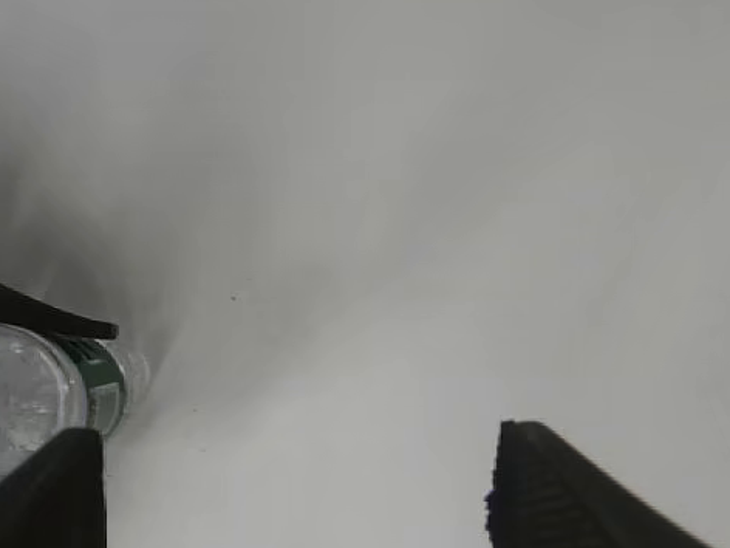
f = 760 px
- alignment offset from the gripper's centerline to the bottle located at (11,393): 9 cm to the left, 5 cm down
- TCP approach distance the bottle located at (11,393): 12 cm
